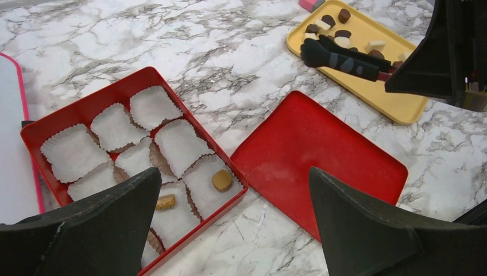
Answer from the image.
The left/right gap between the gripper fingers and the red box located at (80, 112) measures 23.7 centimeters to the left.
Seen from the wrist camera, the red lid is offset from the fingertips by 10.9 centimeters to the right.
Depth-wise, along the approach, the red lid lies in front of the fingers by 19.8 centimeters.
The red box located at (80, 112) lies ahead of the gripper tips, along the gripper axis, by 18.8 centimeters.
